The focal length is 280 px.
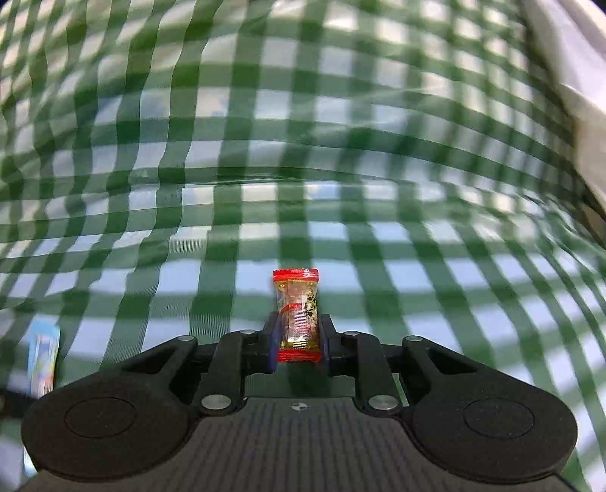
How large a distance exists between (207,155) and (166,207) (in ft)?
0.215

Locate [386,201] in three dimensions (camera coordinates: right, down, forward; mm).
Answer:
(87, -52, 275)

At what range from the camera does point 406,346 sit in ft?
0.282

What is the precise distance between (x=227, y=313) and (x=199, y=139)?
18.1 cm

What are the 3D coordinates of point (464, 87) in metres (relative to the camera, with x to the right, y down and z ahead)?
(0.207, -0.208, 0.267)

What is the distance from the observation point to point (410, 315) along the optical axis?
178 mm

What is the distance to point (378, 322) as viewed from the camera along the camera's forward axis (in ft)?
0.568

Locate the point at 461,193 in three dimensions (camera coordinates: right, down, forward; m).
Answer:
(0.188, -0.070, 0.288)

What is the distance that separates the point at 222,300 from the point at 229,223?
8.6 cm

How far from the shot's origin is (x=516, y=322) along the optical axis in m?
0.169

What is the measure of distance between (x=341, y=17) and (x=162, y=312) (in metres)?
0.327

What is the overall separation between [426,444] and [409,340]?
50 millimetres

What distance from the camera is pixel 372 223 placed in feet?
0.837

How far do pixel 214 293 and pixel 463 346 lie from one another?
17.1 cm

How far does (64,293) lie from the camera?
171 millimetres

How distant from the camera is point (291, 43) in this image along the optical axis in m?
0.231

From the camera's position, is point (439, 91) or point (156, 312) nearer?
point (156, 312)

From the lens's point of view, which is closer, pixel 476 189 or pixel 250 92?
pixel 250 92

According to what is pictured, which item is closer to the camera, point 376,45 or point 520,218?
point 376,45

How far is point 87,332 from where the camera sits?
14.9cm

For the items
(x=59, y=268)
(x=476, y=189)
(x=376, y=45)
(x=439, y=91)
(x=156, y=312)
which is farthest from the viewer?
(x=476, y=189)

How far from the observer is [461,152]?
11.96 inches

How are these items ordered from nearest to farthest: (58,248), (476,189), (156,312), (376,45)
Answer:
1. (156,312)
2. (58,248)
3. (376,45)
4. (476,189)
